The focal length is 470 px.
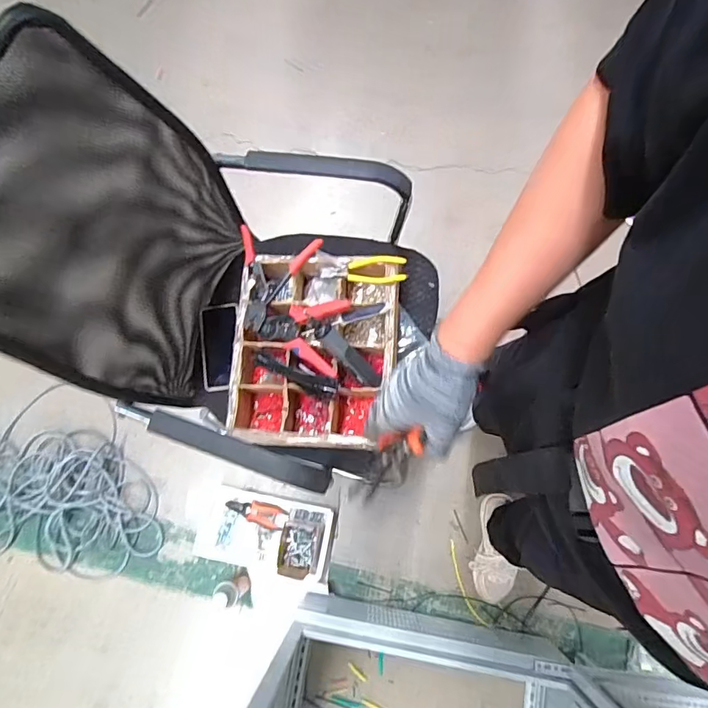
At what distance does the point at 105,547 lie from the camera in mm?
1190

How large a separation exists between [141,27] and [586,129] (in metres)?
1.806

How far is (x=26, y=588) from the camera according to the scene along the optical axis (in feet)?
3.870

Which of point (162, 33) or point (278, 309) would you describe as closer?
point (278, 309)

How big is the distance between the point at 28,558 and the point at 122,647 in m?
0.328

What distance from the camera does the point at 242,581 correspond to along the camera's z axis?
1168mm

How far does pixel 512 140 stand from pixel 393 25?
0.665 meters

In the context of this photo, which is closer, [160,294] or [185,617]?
[160,294]

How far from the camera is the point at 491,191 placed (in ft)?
4.632

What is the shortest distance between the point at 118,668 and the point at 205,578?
29.0 centimetres

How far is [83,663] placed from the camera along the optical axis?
1.160 m

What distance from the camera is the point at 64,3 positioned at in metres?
1.481

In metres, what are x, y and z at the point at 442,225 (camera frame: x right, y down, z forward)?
(0.252, -0.366, 1.341)

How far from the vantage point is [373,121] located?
1459 millimetres

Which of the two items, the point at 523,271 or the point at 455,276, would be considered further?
the point at 455,276

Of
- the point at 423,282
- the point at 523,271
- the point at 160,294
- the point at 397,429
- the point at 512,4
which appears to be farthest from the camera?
the point at 512,4

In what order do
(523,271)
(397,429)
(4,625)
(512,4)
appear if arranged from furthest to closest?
(512,4)
(4,625)
(397,429)
(523,271)

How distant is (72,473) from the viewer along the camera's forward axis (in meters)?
1.202

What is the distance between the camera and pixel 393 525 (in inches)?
47.51

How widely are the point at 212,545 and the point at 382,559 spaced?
1.412 ft

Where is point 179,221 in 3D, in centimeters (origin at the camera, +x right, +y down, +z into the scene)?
(-30.7, -23.2, 82.7)

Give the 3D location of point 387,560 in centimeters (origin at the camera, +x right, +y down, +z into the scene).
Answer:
(8.6, 52.5, 119.4)

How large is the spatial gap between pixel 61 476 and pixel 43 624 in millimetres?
361
